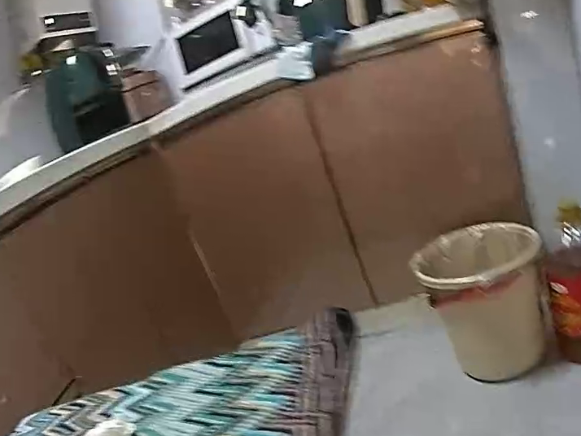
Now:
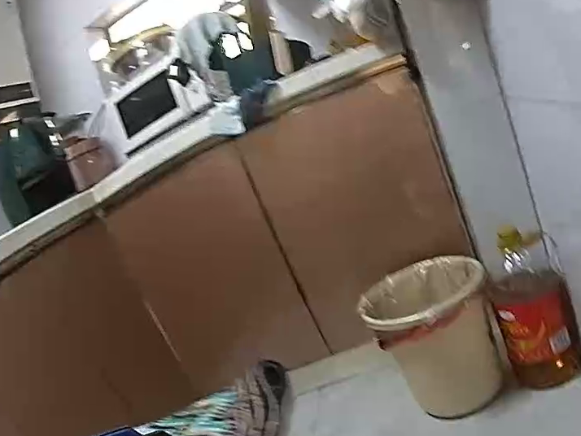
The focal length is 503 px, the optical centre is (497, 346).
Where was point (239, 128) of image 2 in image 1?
[307, 73]
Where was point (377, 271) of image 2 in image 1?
[432, 229]
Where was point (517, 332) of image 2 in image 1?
[567, 305]
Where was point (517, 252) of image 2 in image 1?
[576, 227]
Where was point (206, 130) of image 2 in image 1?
[272, 73]
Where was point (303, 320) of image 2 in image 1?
[351, 269]
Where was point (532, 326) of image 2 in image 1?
out of view
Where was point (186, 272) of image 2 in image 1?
[238, 212]
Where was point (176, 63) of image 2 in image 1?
[245, 4]
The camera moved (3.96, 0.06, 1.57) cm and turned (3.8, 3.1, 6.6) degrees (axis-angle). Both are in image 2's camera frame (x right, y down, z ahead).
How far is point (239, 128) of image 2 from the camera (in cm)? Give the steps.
Match in image 1: (307, 73)
Lens distortion: too large to triangulate
Estimated depth ≈ 95.4 cm
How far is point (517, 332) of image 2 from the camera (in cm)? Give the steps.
Match in image 1: (567, 305)
Lens distortion: small
Corrected for the turn = (567, 305) rotated by (-3.8, -3.1, -6.6) degrees = (536, 332)
Disparity in x = 536 - 517 = 19 px
Pixels from centre = 536 - 497 = 39 px
Depth = (focal length · move right - pixels from centre · move ahead) / disparity = (503 · 3.96 - 39 · 1.57) / 19 = (1991.88 - 61.23) / 19 = 1930.65 / 19 = 101.6 cm
